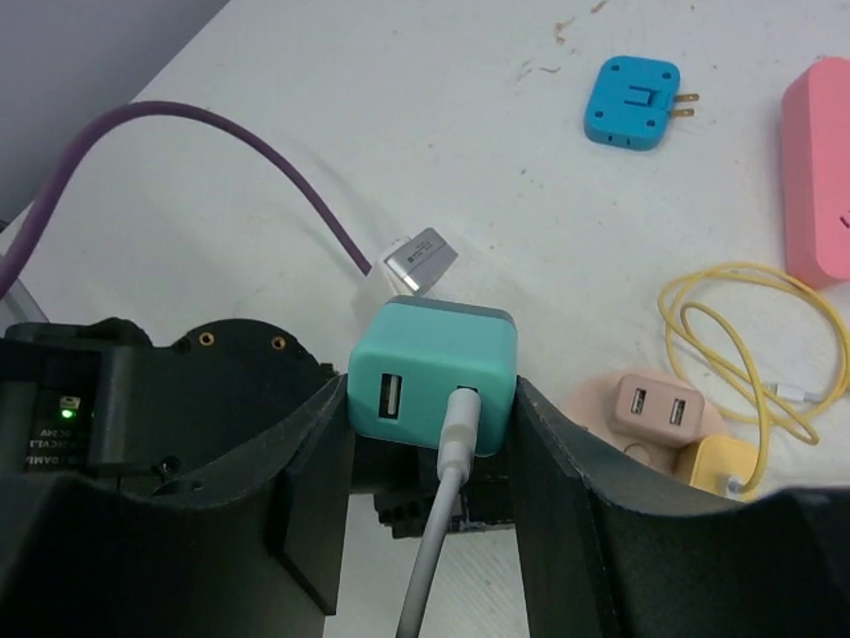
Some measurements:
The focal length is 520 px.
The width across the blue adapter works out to 0.055 metres.
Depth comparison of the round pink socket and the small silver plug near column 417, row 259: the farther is the round pink socket.
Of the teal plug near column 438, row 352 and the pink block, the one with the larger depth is the pink block.
